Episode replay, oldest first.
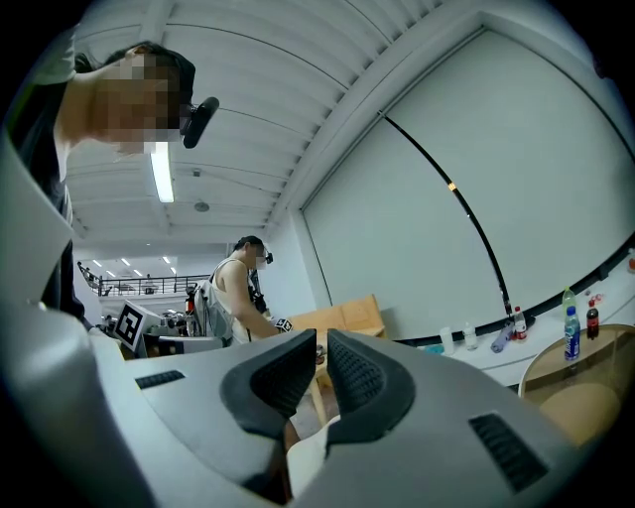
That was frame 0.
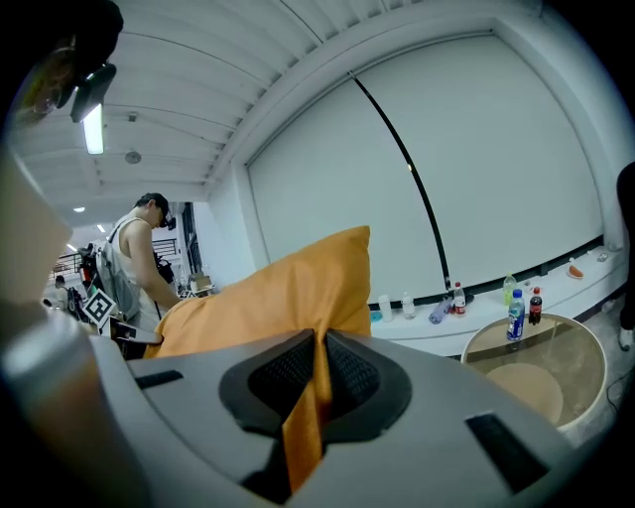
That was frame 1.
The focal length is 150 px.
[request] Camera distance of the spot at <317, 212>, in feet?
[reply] about 4.5 feet
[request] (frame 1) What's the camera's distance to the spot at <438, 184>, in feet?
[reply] about 2.6 feet
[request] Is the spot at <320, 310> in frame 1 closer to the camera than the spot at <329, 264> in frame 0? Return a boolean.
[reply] true
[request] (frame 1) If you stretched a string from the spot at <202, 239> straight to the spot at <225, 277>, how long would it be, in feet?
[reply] about 4.2 feet
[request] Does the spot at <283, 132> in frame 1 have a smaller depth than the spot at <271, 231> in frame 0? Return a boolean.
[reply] true
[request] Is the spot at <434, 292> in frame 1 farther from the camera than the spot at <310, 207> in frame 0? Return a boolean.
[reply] false
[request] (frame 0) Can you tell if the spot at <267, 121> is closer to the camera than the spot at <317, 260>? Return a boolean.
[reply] true
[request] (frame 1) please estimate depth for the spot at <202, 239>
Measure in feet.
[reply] about 9.1 feet
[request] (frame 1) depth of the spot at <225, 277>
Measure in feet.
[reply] about 7.5 feet
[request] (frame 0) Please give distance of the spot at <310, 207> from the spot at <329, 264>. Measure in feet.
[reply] about 3.1 feet
